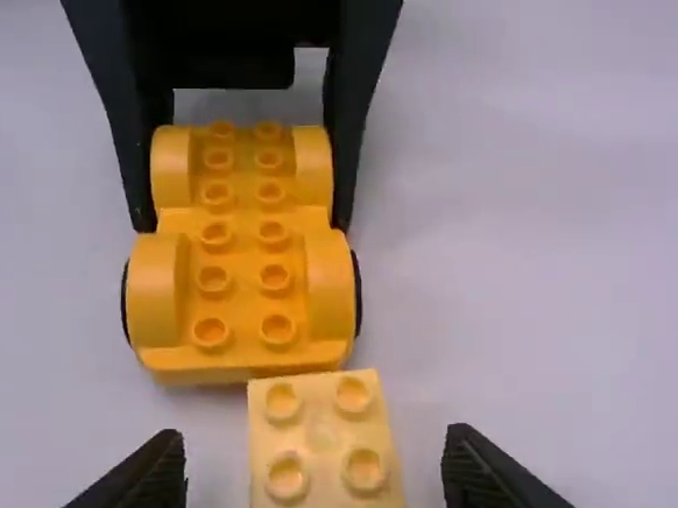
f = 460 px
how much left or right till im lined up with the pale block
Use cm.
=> right 0.2 centimeters
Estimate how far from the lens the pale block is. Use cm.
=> about 9.4 centimeters
